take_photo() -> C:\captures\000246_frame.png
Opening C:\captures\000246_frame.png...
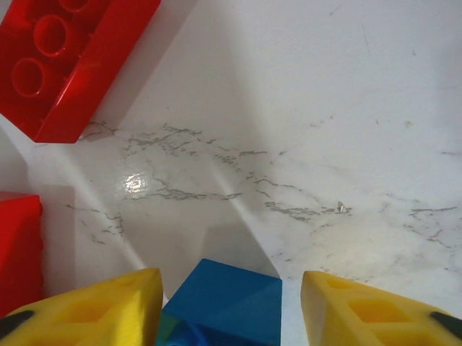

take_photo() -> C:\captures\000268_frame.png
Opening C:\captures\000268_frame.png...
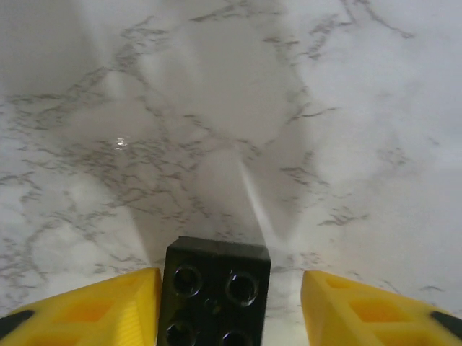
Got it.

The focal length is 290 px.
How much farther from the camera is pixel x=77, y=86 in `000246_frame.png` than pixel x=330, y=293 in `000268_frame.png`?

2 centimeters

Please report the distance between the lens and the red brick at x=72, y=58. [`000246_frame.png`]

about 9 centimeters

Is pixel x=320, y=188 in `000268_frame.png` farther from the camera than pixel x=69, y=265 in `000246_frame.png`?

no

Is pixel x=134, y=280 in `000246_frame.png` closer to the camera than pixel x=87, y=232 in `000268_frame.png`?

yes

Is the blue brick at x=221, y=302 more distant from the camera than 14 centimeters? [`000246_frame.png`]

no

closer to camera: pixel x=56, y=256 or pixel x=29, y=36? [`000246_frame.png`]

pixel x=29, y=36

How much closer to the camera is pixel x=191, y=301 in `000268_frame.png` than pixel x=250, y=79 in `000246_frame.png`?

2 centimeters

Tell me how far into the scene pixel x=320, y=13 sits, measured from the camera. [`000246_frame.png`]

about 9 centimeters

